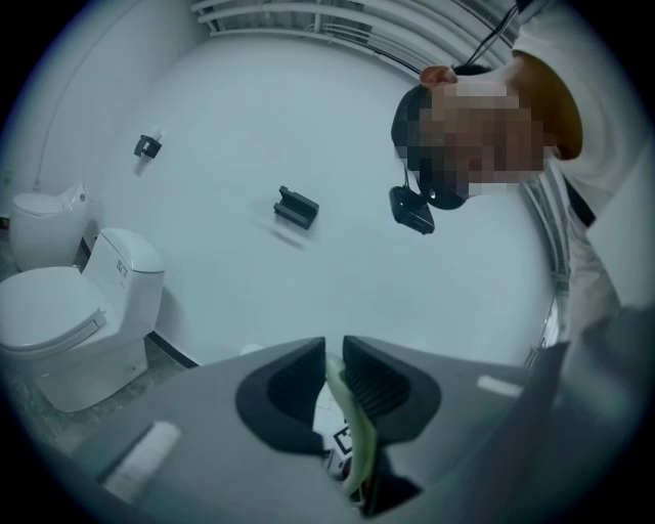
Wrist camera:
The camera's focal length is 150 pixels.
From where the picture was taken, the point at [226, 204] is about 0.623 meters away.
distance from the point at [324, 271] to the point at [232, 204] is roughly 0.538 meters
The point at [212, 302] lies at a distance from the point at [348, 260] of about 0.679 meters.
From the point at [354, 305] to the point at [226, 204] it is 0.773 meters.
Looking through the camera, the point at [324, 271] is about 0.685 meters away.
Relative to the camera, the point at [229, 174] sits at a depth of 0.620 meters.
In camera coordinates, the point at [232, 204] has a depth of 0.627 meters.
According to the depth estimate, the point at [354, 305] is 0.702 meters from the camera.
